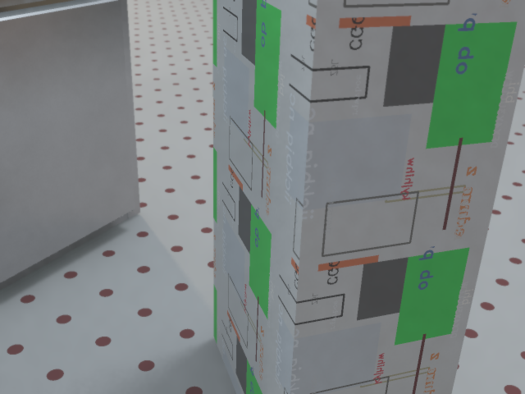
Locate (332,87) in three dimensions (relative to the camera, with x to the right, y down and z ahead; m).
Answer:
(0.017, -0.026, 0.151)

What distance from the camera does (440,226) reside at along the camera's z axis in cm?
18.1

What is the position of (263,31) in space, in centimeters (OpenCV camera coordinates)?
(0.0, -4.7, 17.7)

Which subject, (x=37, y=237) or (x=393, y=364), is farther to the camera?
(x=37, y=237)

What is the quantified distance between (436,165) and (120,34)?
0.706 feet

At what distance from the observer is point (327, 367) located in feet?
0.631

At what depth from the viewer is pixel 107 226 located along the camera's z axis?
1.247ft

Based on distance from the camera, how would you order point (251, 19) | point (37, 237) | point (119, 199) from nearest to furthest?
point (251, 19) < point (37, 237) < point (119, 199)

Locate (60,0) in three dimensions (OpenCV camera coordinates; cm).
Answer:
(-11.5, -11.1, 35.6)

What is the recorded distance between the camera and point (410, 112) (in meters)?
0.161

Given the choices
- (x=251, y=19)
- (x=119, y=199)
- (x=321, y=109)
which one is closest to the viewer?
(x=321, y=109)

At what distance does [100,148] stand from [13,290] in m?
0.087

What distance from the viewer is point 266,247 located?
0.199 metres

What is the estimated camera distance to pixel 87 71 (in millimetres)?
318

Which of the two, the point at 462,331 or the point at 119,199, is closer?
the point at 462,331

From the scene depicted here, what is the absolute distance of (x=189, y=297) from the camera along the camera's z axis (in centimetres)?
32.5

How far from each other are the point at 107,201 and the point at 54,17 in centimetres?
10.8

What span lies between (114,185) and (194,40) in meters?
0.524

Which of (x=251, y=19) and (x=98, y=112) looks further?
(x=98, y=112)

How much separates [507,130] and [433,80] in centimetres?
3.1

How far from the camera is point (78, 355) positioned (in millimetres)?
284

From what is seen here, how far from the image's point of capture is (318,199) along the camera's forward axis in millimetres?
164

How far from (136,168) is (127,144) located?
0.033 m
